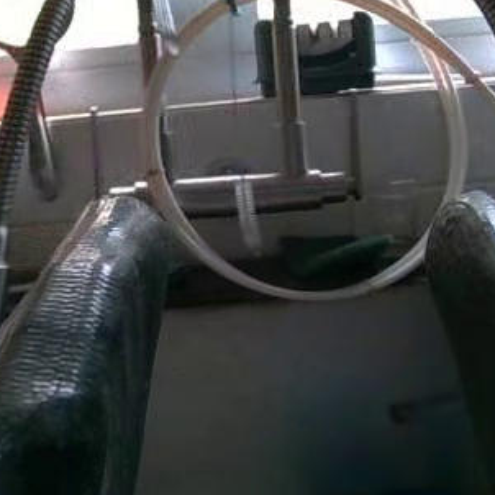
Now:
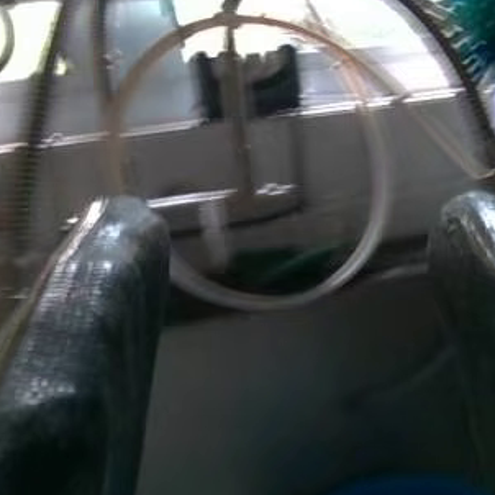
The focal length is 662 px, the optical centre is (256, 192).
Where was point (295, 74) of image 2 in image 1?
[370, 47]
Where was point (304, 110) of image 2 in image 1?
[376, 86]
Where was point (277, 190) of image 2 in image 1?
[331, 173]
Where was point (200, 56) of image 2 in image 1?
[264, 26]
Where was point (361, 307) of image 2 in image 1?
[417, 308]
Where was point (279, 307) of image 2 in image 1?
[318, 299]
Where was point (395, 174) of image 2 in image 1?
[478, 162]
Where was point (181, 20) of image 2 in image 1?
out of view
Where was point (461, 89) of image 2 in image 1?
out of view
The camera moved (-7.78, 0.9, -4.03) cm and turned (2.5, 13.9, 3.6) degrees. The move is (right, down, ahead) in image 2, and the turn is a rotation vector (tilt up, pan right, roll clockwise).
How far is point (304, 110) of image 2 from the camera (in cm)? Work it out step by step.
In image 1: (376, 86)
Lens distortion: small
Without the rotation = (376, 86) rotated by (-2.5, -13.9, -3.6) degrees = (208, 115)
Disparity in x = 208 - 304 = -96 px
Pixels from centre = 208 - 256 = -48 px
Depth = (focal length * move right - pixels from centre * move ahead) / disparity = (662 * (-7.78) - (-48) * (-4.03)) / (-96) = (-5150.36 - 193.44) / (-96) = -5343.8 / (-96) = 55.7 cm
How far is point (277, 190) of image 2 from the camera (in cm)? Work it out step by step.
In image 1: (331, 173)
Lens distortion: small
Without the rotation = (331, 173) rotated by (-2.5, -13.9, -3.6) degrees = (169, 202)
Disparity in x = 169 - 277 = -108 px
Pixels from centre = 169 - 256 = -87 px
Depth = (focal length * move right - pixels from centre * move ahead) / disparity = (662 * (-7.78) - (-87) * (-4.03)) / (-108) = (-5150.36 - 350.61) / (-108) = -5500.97 / (-108) = 50.9 cm
